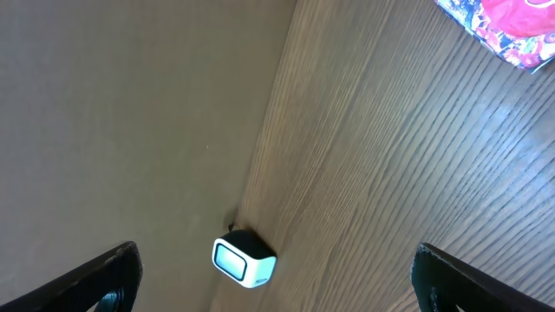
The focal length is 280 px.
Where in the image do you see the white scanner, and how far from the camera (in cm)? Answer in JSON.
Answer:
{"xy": [243, 258], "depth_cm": 58.7}

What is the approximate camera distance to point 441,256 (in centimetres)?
8.0

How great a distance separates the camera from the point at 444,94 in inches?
12.85

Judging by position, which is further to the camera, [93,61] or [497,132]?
[93,61]

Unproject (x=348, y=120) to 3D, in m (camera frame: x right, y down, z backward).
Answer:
(0.111, -0.052, -0.428)

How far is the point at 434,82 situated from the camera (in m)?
0.331

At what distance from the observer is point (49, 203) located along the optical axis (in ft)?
1.322

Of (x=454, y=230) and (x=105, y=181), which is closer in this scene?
(x=454, y=230)

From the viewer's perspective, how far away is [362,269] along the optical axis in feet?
1.477

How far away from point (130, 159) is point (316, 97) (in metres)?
0.316

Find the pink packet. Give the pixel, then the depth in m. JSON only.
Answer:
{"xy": [512, 26], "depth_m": 0.234}

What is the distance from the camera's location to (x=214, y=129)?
0.516 meters

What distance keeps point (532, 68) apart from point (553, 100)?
2.08 inches

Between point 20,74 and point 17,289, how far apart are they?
14.21 inches

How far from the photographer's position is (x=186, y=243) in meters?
0.653

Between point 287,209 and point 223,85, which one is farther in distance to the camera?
point 287,209

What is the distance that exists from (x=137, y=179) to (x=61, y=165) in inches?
4.41

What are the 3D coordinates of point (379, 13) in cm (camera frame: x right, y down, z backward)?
(13.8, -18.6, -36.8)

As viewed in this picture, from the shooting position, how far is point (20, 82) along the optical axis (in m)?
0.308
